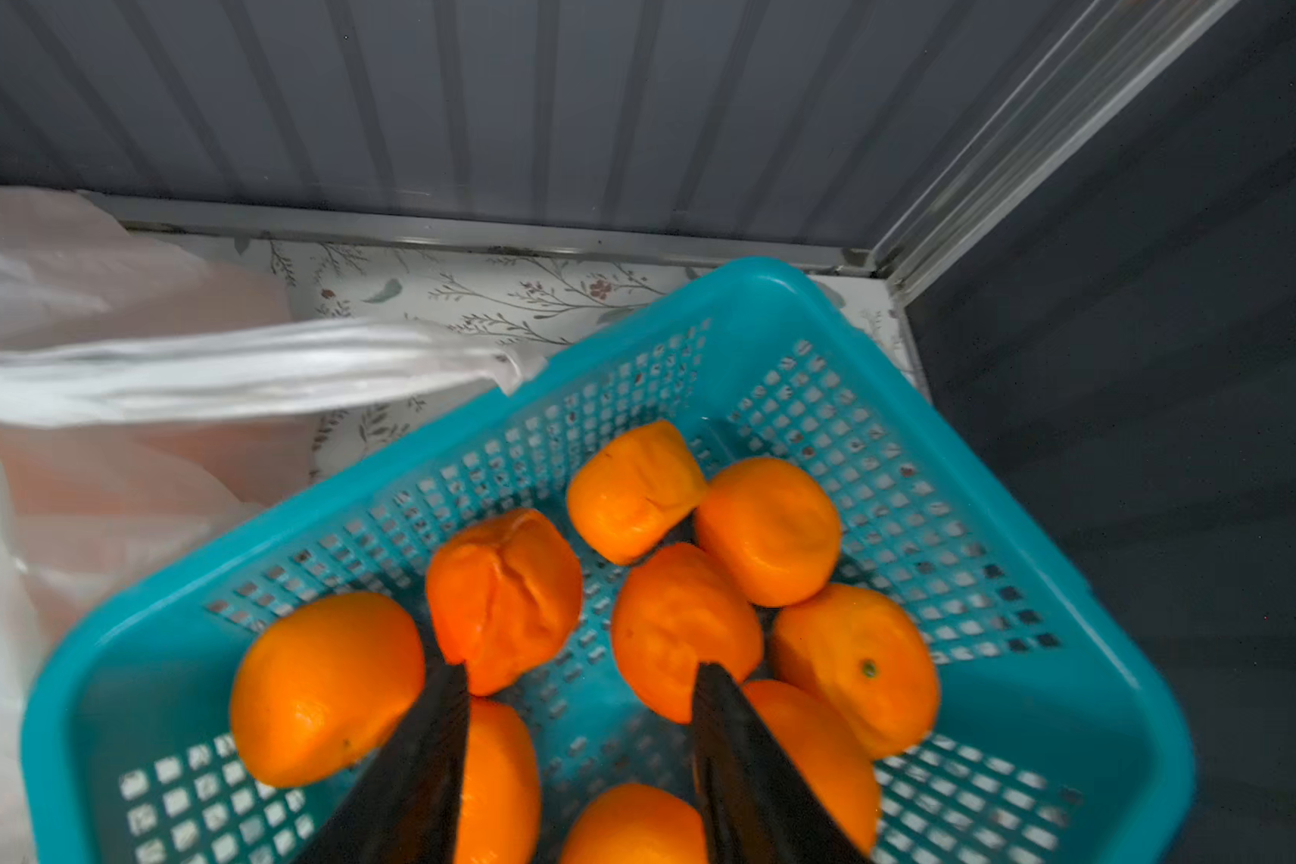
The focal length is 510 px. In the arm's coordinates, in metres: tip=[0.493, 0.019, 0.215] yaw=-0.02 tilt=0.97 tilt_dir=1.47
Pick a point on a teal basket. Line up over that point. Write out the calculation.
Teal basket: at (921, 491)
Where the gripper would land: (546, 697)
Gap right in the image ≈ 0.171 m
Gap up in the image ≈ 0.082 m
Image right, in the arm's axes = (cos(yaw), sin(yaw)) = (cos(-0.02), sin(-0.02)) = (1.000, -0.020)
Image up, in the arm's axes = (-sin(yaw), cos(yaw)) = (0.020, 1.000)
Move = gap right × image right + gap up × image up = 0.171 × (1.000, -0.020) + 0.082 × (0.020, 1.000) = (0.173, 0.079) m
New position = tip + move = (0.493, 0.019) + (0.173, 0.079) = (0.666, 0.098) m
Distance to move = √(0.173² + 0.079²) = 0.190 m
Lined up before moving (within 0.02 m)? 0.190 ≥ 0.02, so no
